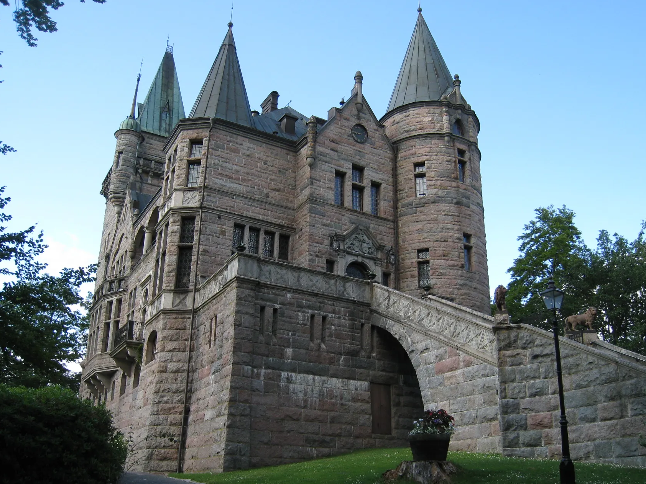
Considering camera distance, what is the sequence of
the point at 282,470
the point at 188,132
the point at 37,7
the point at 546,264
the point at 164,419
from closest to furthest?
the point at 37,7
the point at 282,470
the point at 164,419
the point at 188,132
the point at 546,264

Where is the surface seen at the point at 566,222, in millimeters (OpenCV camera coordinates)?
(14941, -1191, 39152)

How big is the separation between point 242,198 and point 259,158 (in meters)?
2.43

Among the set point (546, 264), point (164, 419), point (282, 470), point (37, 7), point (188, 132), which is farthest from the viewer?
point (546, 264)

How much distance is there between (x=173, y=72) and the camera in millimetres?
60055

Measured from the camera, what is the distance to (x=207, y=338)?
23.8 m

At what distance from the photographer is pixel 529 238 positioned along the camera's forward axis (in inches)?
1572

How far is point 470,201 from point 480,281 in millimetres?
4226

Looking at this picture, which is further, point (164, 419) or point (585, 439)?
point (164, 419)

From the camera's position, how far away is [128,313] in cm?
3534

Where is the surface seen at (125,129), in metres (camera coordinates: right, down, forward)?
(-15.23, -8.69, 50.39)

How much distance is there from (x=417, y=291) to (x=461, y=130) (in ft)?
32.6

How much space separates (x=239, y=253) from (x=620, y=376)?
12714 mm

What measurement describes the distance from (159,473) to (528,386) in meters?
13.2

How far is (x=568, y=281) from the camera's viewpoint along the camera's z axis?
36405 millimetres

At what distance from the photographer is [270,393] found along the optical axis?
21335 millimetres

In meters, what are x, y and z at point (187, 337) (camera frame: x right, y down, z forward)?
(-5.30, 3.74, 25.23)

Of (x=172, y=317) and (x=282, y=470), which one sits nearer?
(x=282, y=470)

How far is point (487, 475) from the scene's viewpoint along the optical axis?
13.5 m

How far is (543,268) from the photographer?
38.0 m

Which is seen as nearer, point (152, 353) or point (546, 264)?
point (152, 353)

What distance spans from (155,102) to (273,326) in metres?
39.0

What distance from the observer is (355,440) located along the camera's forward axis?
73.7 ft
